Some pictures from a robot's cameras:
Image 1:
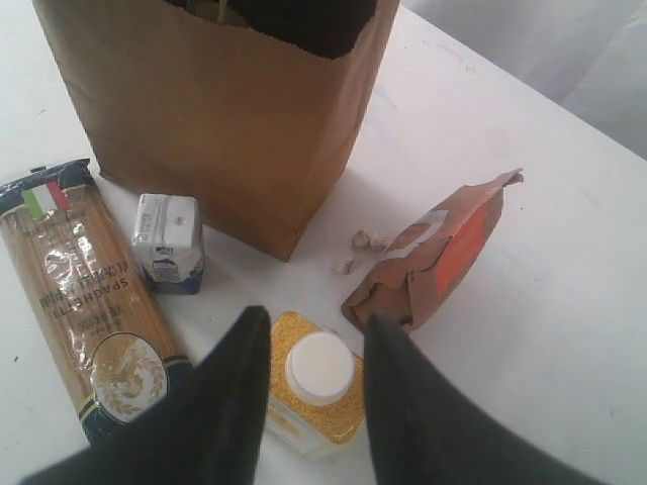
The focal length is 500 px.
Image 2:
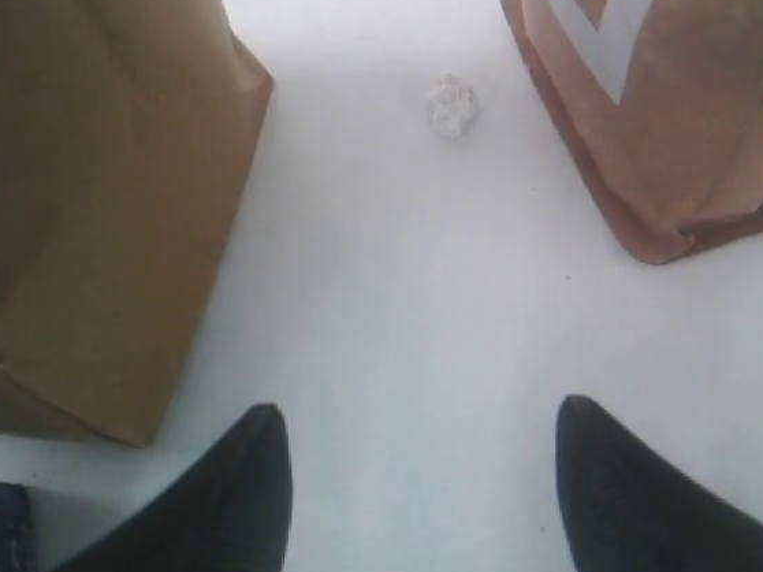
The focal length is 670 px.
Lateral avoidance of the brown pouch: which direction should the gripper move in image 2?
right
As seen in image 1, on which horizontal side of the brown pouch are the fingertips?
left
